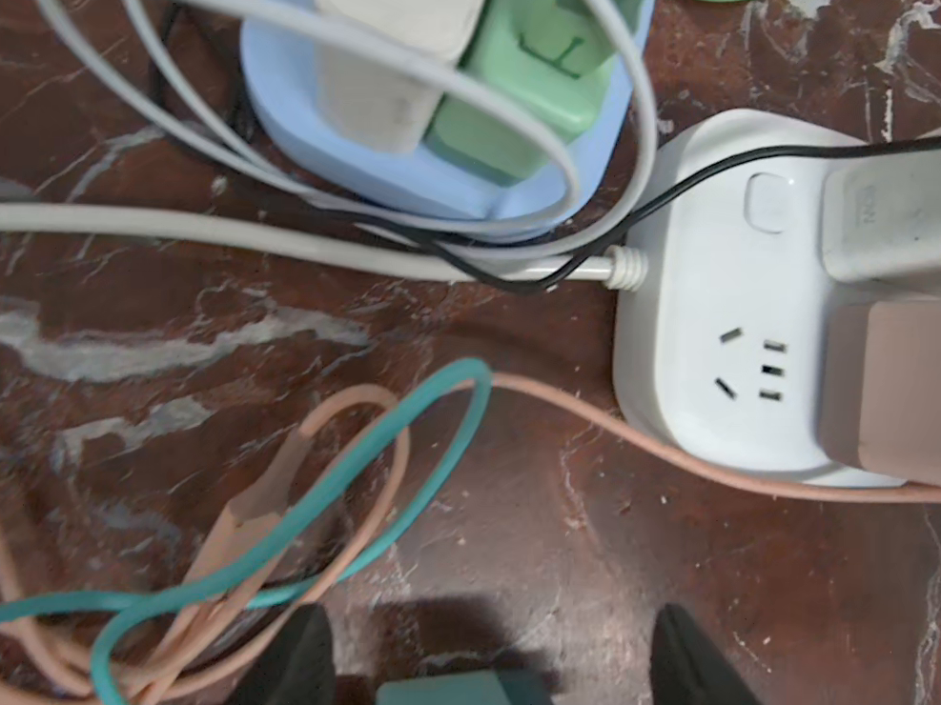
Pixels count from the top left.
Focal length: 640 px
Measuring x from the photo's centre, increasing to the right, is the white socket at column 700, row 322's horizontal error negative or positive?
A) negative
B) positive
B
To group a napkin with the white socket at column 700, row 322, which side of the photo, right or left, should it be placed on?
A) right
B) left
A
